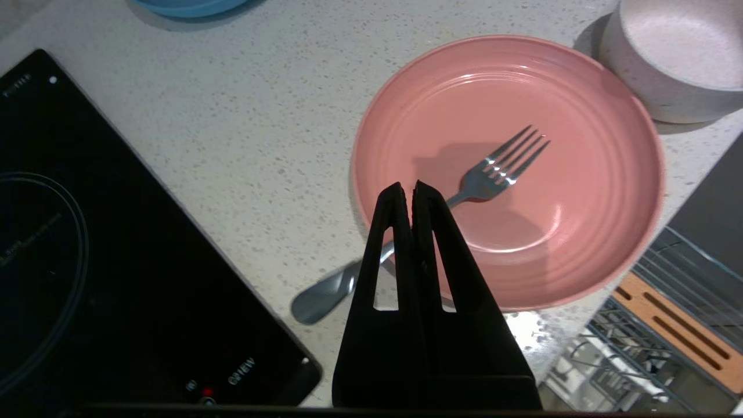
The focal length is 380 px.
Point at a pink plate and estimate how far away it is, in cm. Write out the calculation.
Position in the image: (587, 233)
Edge pixels: (383, 87), (646, 243)
Apparent size = sqrt((646 - 383)**2 + (243 - 87)**2) = 306 px
Actual size ~ 20.2 cm
Distance = focal length * actual size / apparent size = 380 * 20.2 / 306 = 25.1 cm
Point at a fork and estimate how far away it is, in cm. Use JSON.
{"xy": [499, 168], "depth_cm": 27.0}
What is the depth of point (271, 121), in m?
0.323
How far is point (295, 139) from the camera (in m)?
0.315
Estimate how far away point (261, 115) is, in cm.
32.7
